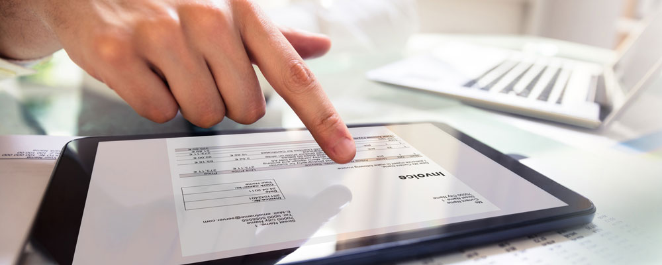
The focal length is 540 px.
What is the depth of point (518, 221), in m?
0.293
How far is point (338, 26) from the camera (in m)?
0.755
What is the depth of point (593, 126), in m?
0.486
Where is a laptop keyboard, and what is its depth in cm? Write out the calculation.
Location: (526, 79)
Edges: (463, 85), (568, 78)
Apparent size = √((568 − 463)² + (85 − 78)²) = 105 px
True size ≈ 12.0 cm
Depth = focal length × true size / apparent size = 540 × 12.0 / 105 = 61.7 cm
